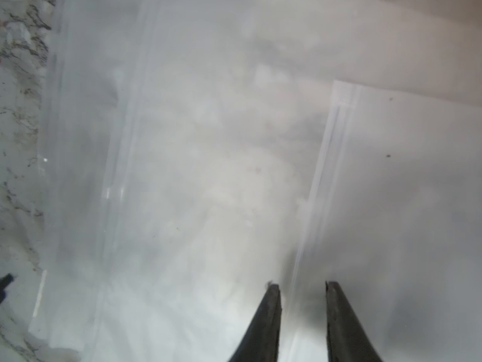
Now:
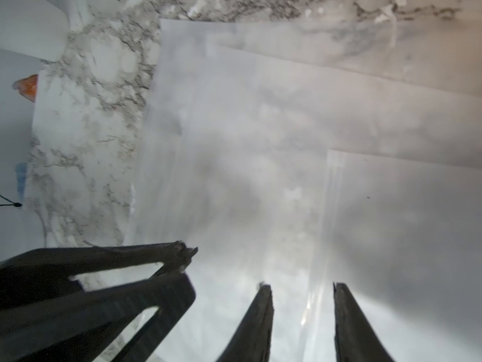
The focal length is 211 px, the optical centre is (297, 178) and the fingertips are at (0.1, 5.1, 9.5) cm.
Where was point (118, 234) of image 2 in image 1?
[34, 255]
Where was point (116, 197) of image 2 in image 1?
[22, 203]
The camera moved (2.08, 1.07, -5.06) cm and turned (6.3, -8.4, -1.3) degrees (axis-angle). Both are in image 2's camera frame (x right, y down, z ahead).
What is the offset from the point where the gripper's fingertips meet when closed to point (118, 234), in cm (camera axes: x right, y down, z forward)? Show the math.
Same point in image 1: (34, 255)
Lens distortion: small
With the camera's turn undone = (34, 255) rotated by (-6.3, 8.4, 1.3) degrees = (91, 263)
Parallax in y = 263 − 234 = 29 px
Pixels from centre = 263 − 178 = 85 px
Depth = (focal length × move down − pixels from centre × move ahead) ÷ parallax = (211 × 1.07 − 85 × (-5.06)) ÷ 29 = (225.77 − (-430.1)) ÷ 29 = 655.87 ÷ 29 = 22.6 cm
Right of the camera ≈ -19.3 cm
Down from the camera ≈ 5.6 cm
From the fingertips = (right, down, depth) − fingertips = (-19.3, 5.6, 22.6) − (0.1, 5.1, 9.5) = (-19.4, 0.5, 13.1) cm
Between the fingers? no
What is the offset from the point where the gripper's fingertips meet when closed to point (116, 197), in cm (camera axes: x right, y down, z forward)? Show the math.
Same point in image 1: (22, 203)
Lens distortion: small
With the camera's turn undone = (22, 203) rotated by (-6.3, 8.4, 1.3) degrees = (89, 216)
Parallax in x = 89 − 116 = -27 px
Pixels from centre = 89 − 297 = -208 px
Depth = (focal length × move right − pixels from centre × move ahead) ÷ parallax = (211 × 2.08 − (-208) × (-5.06)) ÷ (-27) = (438.88 − 1052.48) ÷ (-27) = -613.6 ÷ (-27) = 22.7 cm
Right of the camera ≈ -19.7 cm
Down from the camera ≈ 2.0 cm
From the fingertips = (right, down, depth) − fingertips = (-19.7, 2.0, 22.7) − (0.1, 5.1, 9.5) = (-19.8, -3.1, 13.2) cm
Between the fingers? no
